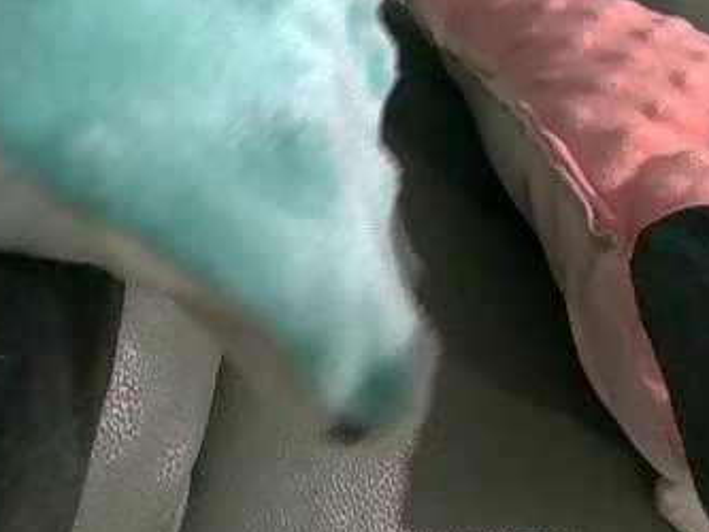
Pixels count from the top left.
Given 5 centimeters, is the spot at (x=3, y=233) nearer the camera than that? Yes or no?

No

Given 57 centimeters, is the spot at (x=484, y=528) nearer the camera than that? Yes or no?

Yes

Given 15 centimeters, is the spot at (x=499, y=98) nearer the camera than that? Yes or no?

No

Given 8.7 centimeters, is the spot at (x=26, y=73) nearer the camera than that? Yes or no?

Yes

Given 16 centimeters, is the spot at (x=18, y=124) nearer the camera than that? Yes or no?

Yes

Given 10 centimeters, is the spot at (x=175, y=528) nearer the camera than that? Yes or no?

No

Has the spot at (x=199, y=71) got more than 10 centimeters of space between it and the camera? Yes or no?

No

What's the distance between the spot at (x=199, y=71) and the spot at (x=18, y=124)?

Roughly 1.5 centimeters

